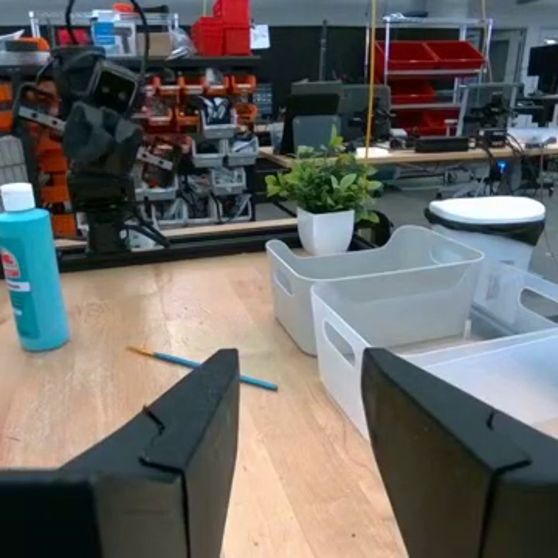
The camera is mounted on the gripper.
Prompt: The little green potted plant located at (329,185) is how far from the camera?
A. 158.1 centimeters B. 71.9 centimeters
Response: B

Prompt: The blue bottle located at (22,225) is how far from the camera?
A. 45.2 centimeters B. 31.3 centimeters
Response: A

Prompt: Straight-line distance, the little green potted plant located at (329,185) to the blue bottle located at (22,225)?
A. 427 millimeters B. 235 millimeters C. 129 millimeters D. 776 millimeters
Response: A

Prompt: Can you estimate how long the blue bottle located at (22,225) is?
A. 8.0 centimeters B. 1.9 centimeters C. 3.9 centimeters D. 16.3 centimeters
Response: D

